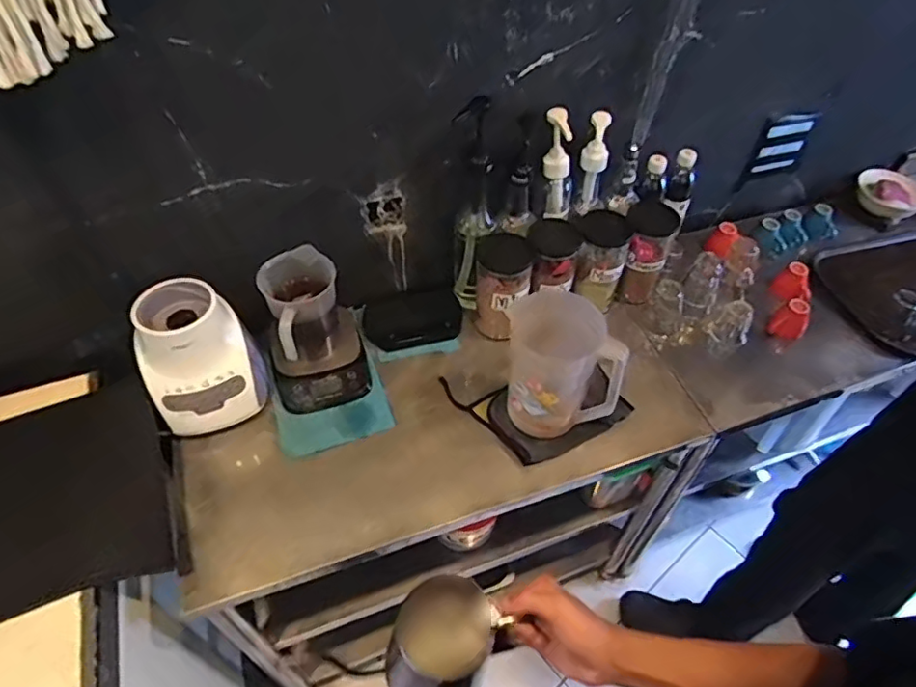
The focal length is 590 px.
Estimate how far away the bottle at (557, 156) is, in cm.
98.8
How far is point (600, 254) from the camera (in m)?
1.05
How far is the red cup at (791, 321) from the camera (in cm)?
114.2
